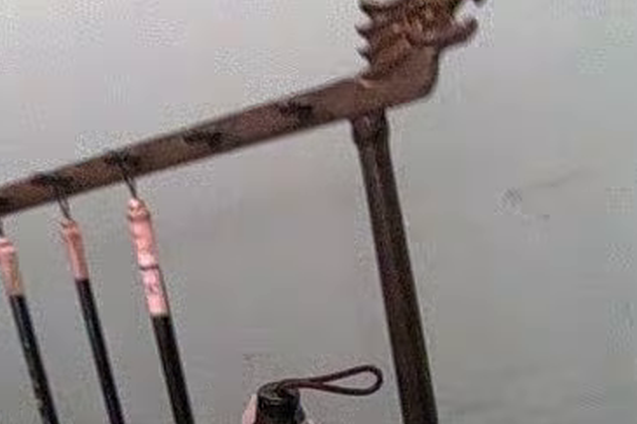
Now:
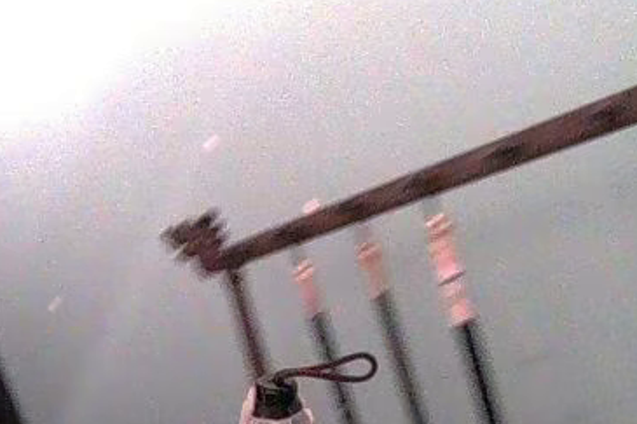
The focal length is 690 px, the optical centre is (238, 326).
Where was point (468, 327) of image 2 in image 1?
[165, 320]
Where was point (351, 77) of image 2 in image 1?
[91, 40]
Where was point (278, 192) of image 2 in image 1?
[13, 156]
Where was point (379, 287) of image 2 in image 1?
[80, 270]
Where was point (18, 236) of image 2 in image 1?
out of view
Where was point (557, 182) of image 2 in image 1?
[282, 177]
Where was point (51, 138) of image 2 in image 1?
out of view
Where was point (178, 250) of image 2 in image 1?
out of view
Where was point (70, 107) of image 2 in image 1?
out of view
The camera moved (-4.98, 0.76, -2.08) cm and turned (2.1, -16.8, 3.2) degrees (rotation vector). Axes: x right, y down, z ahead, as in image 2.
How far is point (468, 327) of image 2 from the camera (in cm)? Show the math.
In image 1: (165, 320)
Lens distortion: small
Corrected for the turn = (165, 320) rotated by (-2.1, 16.8, -3.2) degrees = (370, 344)
Shift in x = 370 - 468 = -98 px
Pixels from centre = 370 - 238 = 132 px
Depth = (focal length × move right - pixels from centre × move ahead) / shift = (690 × (-4.98) - 132 × (-2.08)) / (-98) = (-3436.2 - (-274.56)) / (-98) = -3161.64 / (-98) = 32.3 cm
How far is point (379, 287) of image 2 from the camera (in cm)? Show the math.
In image 1: (80, 270)
Lens distortion: small
Corrected for the turn = (80, 270) rotated by (-2.1, 16.8, -3.2) degrees = (283, 300)
Shift in x = 283 - 379 = -96 px
Pixels from centre = 283 - 238 = 45 px
Depth = (focal length × move right - pixels from centre × move ahead) / shift = (690 × (-4.98) - 45 × (-2.08)) / (-96) = (-3436.2 - (-93.6)) / (-96) = -3342.6 / (-96) = 34.8 cm
